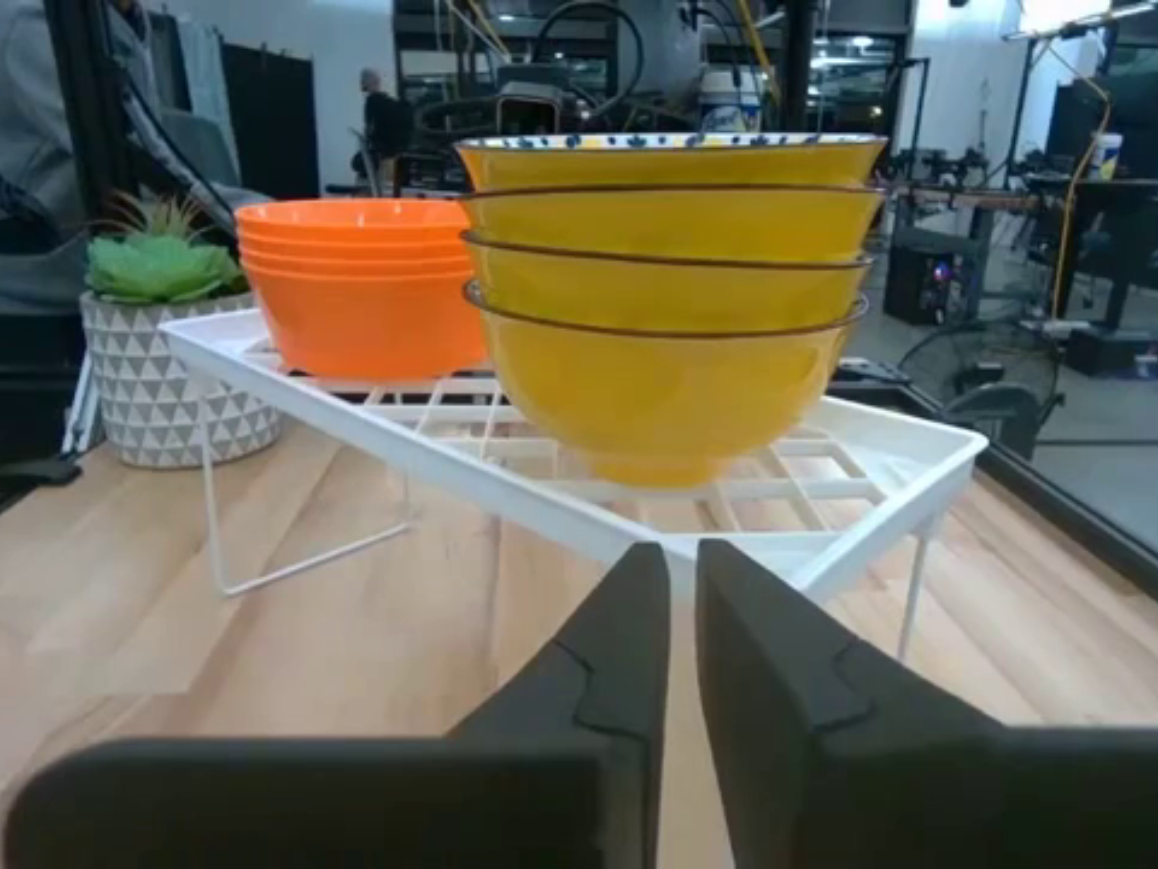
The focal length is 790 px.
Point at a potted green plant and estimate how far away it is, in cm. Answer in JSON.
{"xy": [162, 276], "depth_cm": 55.5}
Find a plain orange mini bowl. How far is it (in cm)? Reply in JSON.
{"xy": [281, 264], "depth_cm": 29.8}
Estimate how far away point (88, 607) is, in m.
0.42
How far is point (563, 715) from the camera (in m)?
0.06
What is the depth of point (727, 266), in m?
0.17
